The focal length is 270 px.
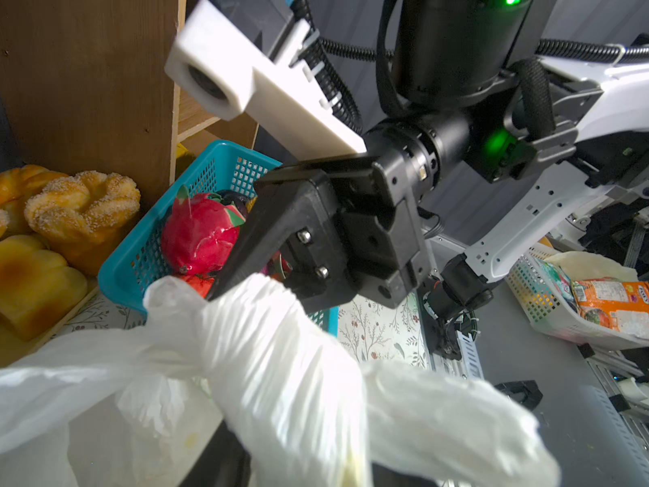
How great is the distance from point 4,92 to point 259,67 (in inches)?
19.08

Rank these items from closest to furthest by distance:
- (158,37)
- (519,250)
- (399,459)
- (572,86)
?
(399,459)
(572,86)
(158,37)
(519,250)

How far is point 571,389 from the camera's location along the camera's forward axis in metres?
0.63

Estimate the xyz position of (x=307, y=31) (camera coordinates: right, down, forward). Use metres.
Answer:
(-0.008, -0.085, 0.117)

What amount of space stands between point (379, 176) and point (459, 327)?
1.922 ft

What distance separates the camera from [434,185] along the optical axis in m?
0.18

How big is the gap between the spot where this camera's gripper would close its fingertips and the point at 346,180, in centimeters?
8.9

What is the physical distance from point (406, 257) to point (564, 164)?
38.5 cm

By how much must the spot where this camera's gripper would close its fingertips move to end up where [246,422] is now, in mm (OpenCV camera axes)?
(-12, -9, -26)

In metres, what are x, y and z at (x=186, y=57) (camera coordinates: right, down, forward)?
(-0.051, -0.063, 0.096)

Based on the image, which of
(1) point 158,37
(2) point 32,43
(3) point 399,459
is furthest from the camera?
(2) point 32,43

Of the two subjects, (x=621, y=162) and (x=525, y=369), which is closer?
(x=621, y=162)

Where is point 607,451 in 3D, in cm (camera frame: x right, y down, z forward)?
(53.3, 36.8, 55.7)

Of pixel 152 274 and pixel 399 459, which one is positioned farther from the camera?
pixel 152 274

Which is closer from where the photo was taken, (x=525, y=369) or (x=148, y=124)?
(x=148, y=124)

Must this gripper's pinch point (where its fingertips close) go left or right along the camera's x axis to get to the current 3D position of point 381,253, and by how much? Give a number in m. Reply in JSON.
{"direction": "right", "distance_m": 0.034}

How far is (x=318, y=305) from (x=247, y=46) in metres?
0.11

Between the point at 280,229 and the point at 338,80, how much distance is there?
8.8 centimetres

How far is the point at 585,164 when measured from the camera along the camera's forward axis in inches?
14.28

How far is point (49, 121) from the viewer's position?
1.143 feet

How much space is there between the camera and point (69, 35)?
0.916 feet

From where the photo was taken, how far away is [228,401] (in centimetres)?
7.2

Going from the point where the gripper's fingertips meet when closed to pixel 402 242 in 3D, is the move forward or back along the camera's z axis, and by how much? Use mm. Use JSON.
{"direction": "forward", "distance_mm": 31}

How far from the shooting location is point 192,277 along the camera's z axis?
31.8 cm

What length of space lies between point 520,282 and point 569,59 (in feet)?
2.22

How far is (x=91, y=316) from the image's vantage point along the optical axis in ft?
1.04

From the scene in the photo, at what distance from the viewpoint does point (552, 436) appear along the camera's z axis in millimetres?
521
